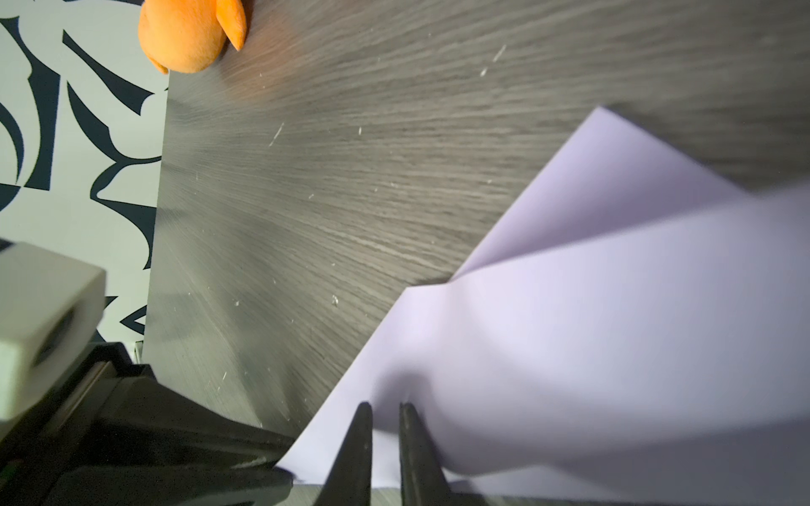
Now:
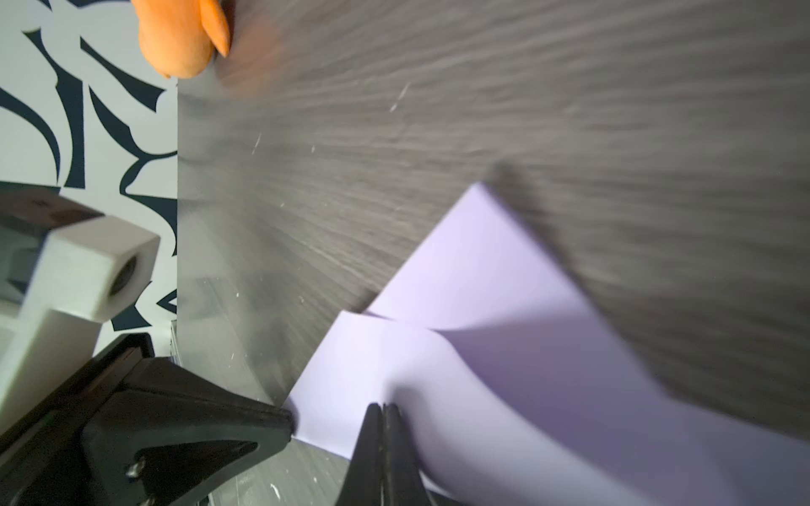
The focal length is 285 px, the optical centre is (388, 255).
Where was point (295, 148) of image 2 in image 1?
[333, 132]
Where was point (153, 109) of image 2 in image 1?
[137, 112]
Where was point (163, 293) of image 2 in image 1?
[128, 310]
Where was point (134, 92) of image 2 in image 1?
[118, 93]
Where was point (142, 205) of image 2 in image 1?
[114, 212]
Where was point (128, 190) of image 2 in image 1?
[100, 195]
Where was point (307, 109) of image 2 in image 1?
[353, 90]
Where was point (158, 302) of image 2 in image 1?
[122, 321]
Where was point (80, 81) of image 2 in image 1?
[57, 75]
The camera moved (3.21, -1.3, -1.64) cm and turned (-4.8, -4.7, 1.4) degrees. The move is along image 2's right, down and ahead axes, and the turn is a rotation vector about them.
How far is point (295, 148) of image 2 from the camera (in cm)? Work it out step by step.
Same point in image 1: (333, 132)
Lens distortion: small
With the camera's turn undone = (333, 132) rotated by (4.8, 4.7, -1.4) degrees = (352, 106)
Disparity in x = 352 - 295 = 57 px
Pixels from centre = 352 - 388 = -36 px
Depth = (focal length * move right - pixels from centre * move ahead) / disparity = (285 * 3.21 - (-36) * (-1.64)) / 57 = (914.85 - 59.04) / 57 = 855.81 / 57 = 15.0 cm
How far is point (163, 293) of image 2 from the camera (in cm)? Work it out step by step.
Same point in image 1: (128, 310)
Lens distortion: small
With the camera's turn undone = (128, 310) rotated by (4.8, 4.7, -1.4) degrees = (172, 288)
Disparity in x = 172 - 163 = 9 px, too small to triangulate
Depth ~ 60.8 cm
